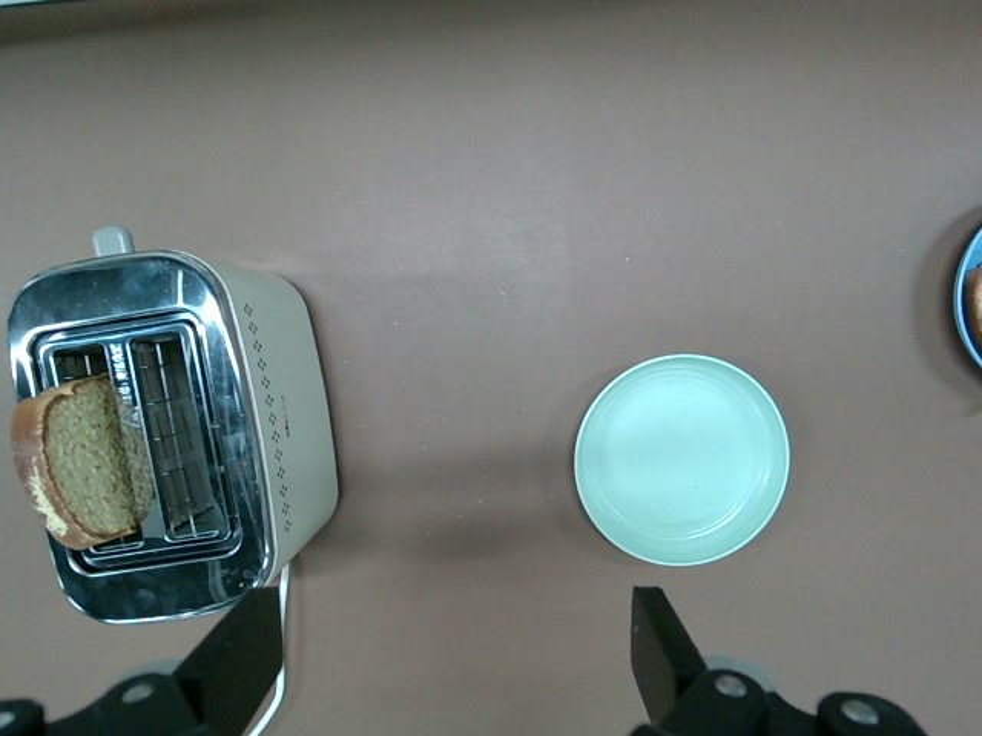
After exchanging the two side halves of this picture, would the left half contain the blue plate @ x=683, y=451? yes
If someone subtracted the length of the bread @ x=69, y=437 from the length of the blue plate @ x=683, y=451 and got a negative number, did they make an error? yes
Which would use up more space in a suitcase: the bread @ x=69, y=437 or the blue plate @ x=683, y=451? the blue plate
